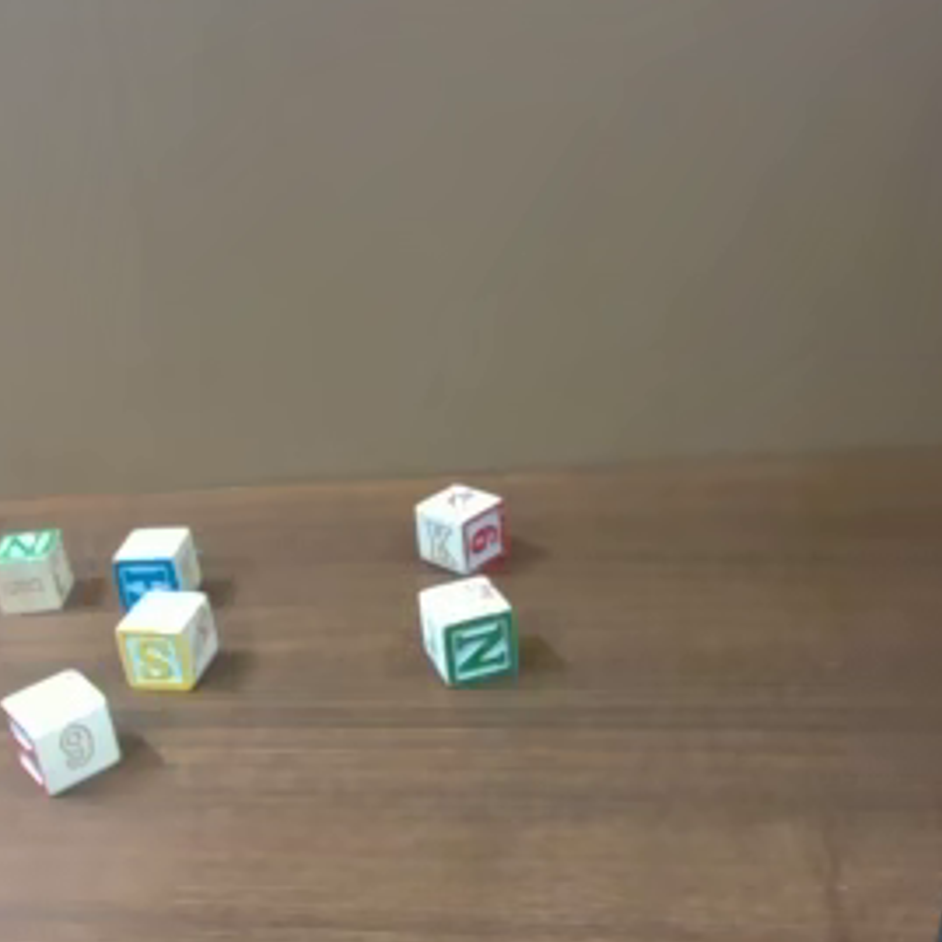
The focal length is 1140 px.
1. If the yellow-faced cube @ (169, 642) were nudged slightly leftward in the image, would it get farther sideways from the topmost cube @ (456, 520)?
yes
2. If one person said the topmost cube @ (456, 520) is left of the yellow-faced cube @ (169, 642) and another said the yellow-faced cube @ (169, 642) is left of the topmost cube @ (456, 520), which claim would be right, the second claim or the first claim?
the second claim
